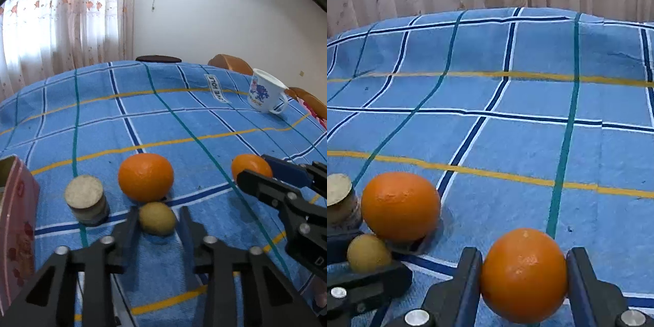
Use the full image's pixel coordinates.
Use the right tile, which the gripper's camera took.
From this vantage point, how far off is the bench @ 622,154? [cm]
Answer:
22.1
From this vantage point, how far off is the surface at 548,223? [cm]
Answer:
18.2
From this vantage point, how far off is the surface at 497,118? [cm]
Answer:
28.0
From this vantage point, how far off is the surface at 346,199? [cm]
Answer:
18.8
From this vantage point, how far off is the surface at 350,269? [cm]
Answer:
17.3
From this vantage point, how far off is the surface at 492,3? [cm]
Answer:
130.4
